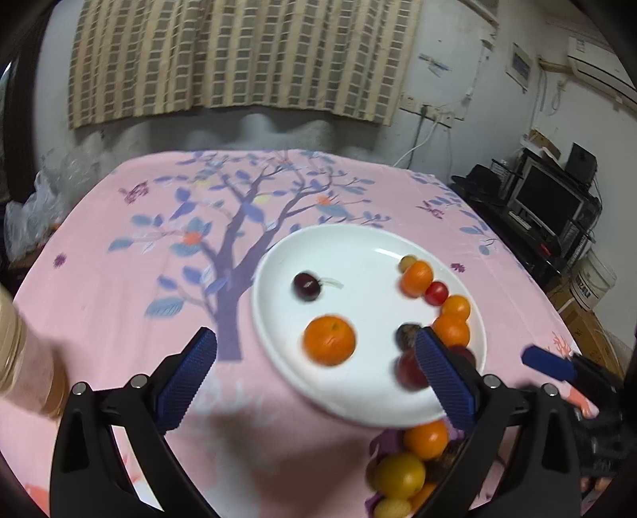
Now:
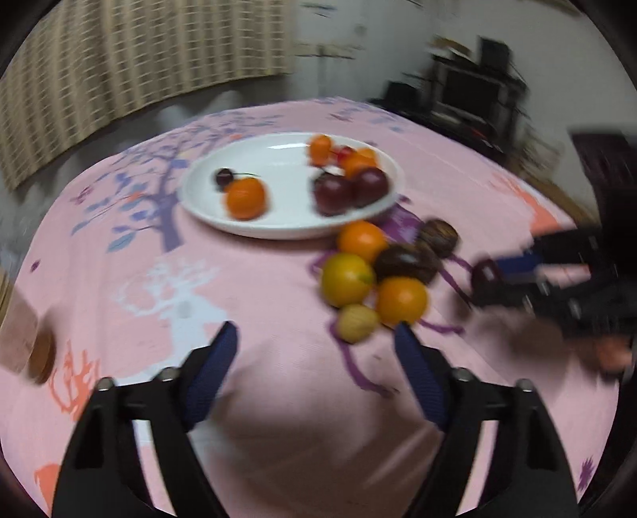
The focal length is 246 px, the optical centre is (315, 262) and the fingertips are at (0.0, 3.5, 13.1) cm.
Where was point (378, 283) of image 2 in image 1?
[423, 483]
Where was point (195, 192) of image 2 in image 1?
[267, 295]
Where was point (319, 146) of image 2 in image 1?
[416, 277]
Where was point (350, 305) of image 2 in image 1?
[394, 500]
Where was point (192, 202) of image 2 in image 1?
[261, 311]
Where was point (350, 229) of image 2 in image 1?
[425, 430]
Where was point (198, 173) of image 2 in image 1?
[278, 263]
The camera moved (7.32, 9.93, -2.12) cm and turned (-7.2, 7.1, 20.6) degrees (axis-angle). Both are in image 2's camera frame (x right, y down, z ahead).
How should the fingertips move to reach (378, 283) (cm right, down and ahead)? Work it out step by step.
Same point in image 1: (423, 483)
Lens distortion: too large to triangulate
Depth ≈ 16.4 cm
Right of the camera = (x - centre x) × depth / focal length = (378 - 315) × 16.4 / 246 = 4.2 cm
Down from the camera = (y - centre y) × depth / focal length = (283 - 262) × 16.4 / 246 = 1.4 cm
From the fingertips = (right, down, depth) - fingertips = (4.2, 1.4, 16.4) - (0.0, 3.5, 13.1) = (4.2, -2.1, 3.3) cm
Would closing now pinch that exact spot? no
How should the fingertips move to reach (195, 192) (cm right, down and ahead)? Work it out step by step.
Same point in image 1: (267, 295)
Lens distortion: too large to triangulate
Depth ≈ 24.6 cm
Right of the camera ≈ -13.5 cm
Down from the camera ≈ -7.9 cm
From the fingertips = (right, down, depth) - fingertips = (-13.5, -7.9, 24.6) - (0.0, 3.5, 13.1) = (-13.5, -11.4, 11.5) cm
Would closing now pinch that exact spot? no
